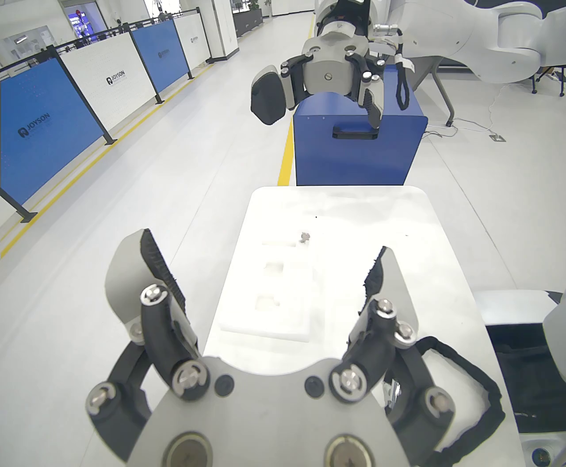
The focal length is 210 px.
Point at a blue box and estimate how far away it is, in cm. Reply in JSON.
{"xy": [325, 159], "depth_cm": 77.4}
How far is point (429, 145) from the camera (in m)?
1.878
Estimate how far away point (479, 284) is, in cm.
106.5
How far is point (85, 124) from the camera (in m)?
2.500
